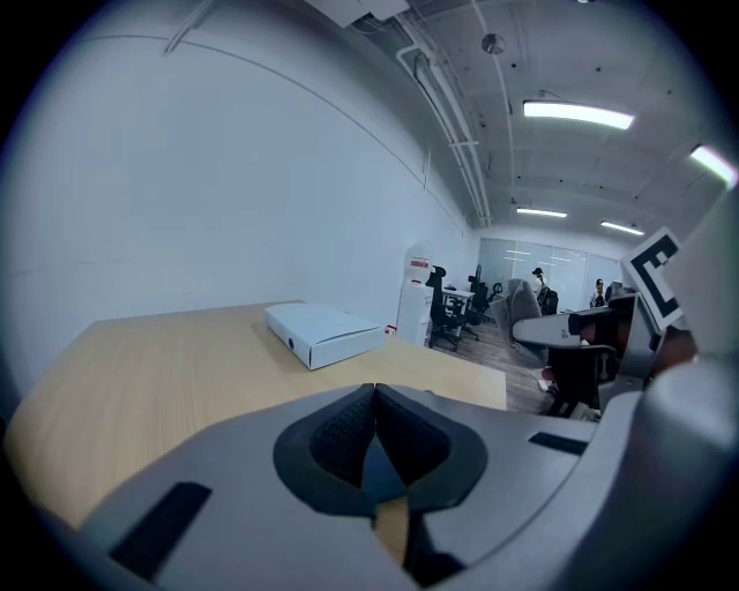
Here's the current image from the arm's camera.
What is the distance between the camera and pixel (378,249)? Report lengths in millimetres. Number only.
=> 1498
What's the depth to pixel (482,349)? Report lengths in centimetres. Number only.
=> 223.2
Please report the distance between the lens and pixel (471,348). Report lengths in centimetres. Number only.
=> 224.6
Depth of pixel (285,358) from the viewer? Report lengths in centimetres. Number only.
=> 37.0
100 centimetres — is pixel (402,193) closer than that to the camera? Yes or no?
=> No
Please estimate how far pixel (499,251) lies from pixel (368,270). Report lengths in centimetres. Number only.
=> 426.7
